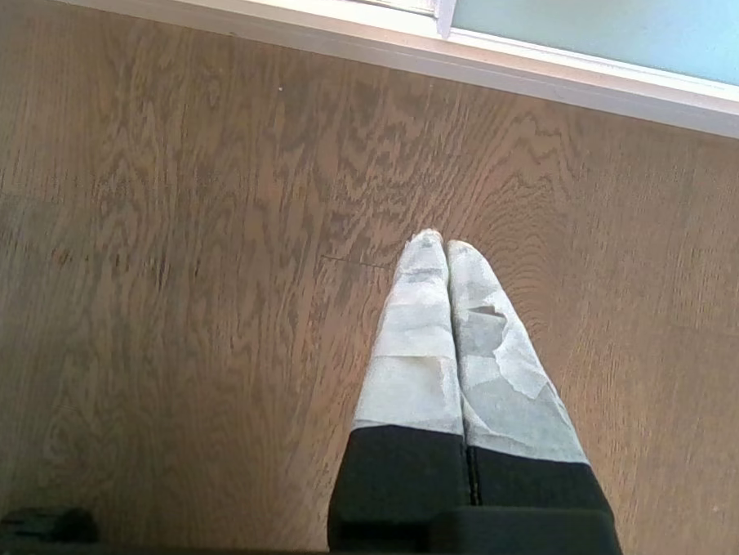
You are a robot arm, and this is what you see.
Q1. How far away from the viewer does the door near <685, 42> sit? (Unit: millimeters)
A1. 450 mm

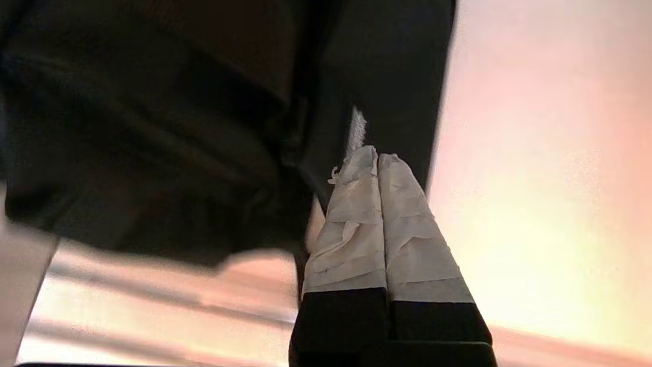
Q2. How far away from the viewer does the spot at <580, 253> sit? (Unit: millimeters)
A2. 357 mm

